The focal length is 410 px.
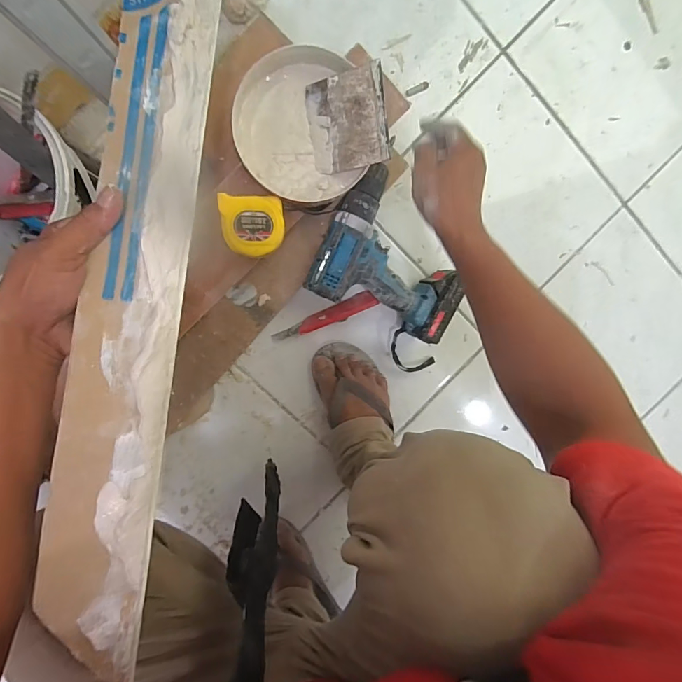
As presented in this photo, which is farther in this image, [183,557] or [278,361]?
[278,361]

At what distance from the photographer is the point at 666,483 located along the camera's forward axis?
27.2 centimetres

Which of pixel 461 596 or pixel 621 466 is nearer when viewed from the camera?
pixel 461 596

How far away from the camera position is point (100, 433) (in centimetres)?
29.1

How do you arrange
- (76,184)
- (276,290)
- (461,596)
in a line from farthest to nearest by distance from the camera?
(276,290)
(76,184)
(461,596)

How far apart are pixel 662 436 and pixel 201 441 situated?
31.07 inches

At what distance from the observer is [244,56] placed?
0.53 metres

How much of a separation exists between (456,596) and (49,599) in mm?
269

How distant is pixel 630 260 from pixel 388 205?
0.40 meters

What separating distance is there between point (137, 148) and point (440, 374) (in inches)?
20.49

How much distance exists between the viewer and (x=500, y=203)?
632 millimetres

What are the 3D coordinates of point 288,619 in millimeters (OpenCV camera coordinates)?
(-58, 299, 451)

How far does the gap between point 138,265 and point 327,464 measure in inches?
17.93

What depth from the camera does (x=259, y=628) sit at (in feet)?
1.06

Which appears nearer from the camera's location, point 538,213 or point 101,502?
point 101,502

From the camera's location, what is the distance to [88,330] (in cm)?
29.1

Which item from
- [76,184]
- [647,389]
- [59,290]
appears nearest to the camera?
[59,290]

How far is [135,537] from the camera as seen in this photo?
0.952 ft

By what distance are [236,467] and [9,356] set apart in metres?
0.42

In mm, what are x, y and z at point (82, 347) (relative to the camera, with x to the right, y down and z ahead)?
(-186, 4, 289)

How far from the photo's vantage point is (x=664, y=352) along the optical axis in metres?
0.72

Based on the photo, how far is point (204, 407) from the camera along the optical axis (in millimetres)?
608

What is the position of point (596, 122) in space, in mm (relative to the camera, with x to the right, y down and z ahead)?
(379, -326, 622)
